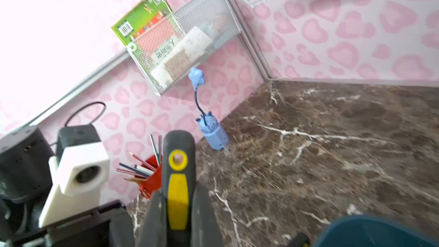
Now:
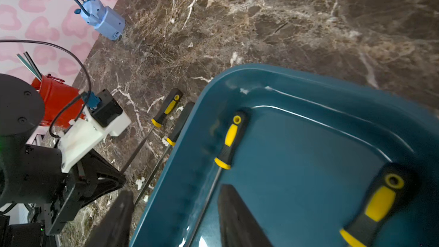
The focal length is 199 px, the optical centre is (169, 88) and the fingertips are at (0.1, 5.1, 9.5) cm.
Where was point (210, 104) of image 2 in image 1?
[335, 242]
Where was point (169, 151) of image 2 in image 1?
out of view
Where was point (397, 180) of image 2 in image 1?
out of view
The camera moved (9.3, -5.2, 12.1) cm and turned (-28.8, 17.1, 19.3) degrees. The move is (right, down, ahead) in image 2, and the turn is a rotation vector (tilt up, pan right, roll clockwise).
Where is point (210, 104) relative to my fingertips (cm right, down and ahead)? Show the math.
In image 1: (335, 242)
Lens distortion: small
Without the rotation = (335, 242) rotated by (28.8, -17.1, -19.3) degrees = (252, 74)
Disparity in x = 252 - 210 = 42 px
Pixels from centre = 252 - 169 = 83 px
Depth = (focal length * move right - pixels from centre * move ahead) / disparity = (199 * 9.3 - 83 * 12.1) / 42 = (1850.7 - 1004.3) / 42 = 846.4 / 42 = 20.2 cm
Right of the camera = (x - centre x) * depth / focal length = (210 - 169) * 20.2 / 199 = 4.2 cm
Down from the camera = (y - centre y) * depth / focal length = (104 - 88) * 20.2 / 199 = 1.6 cm
From the fingertips = (right, down, depth) - fingertips = (4.2, 1.6, 20.2) - (0.1, 5.1, 9.5) = (4.1, -3.5, 10.7) cm
Between the fingers? no
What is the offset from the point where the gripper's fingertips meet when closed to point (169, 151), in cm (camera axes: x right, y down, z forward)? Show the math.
In image 1: out of view, so can't triangulate
Depth by eye: about 28.4 cm
Right of the camera: about 0.0 cm
Down from the camera: about 8.4 cm
From the fingertips = (right, down, depth) - fingertips = (0.0, 8.4, 28.4) - (0.1, 5.1, 9.5) = (-0.1, 3.3, 18.9) cm
Between the fingers? no
